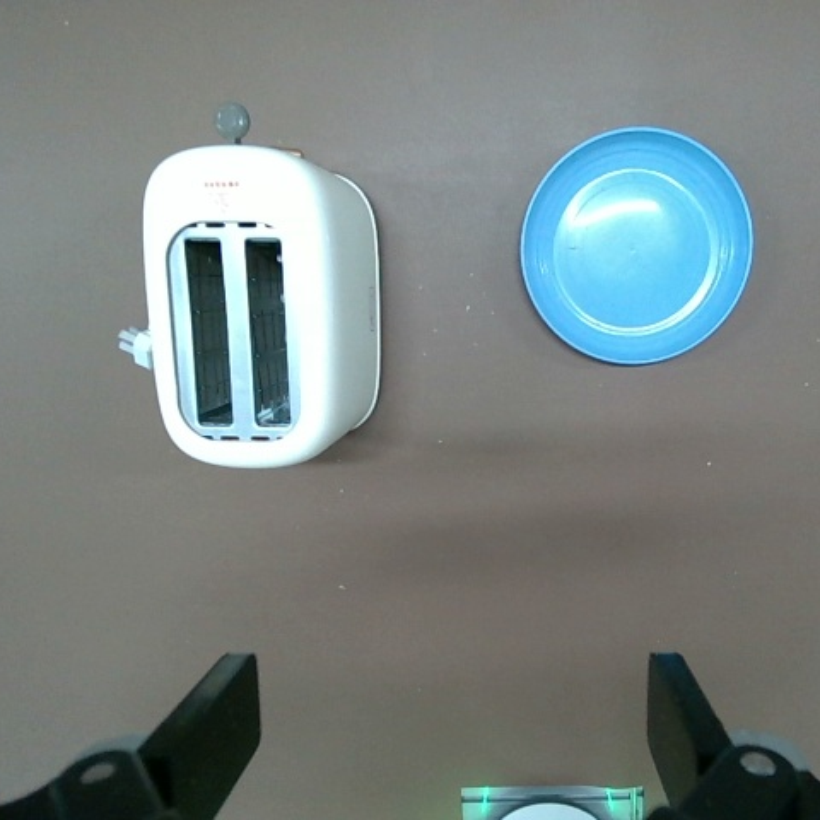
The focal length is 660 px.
For the fingertips to be even with the white toaster seen at x=262, y=306, the arm must advance 32 cm.
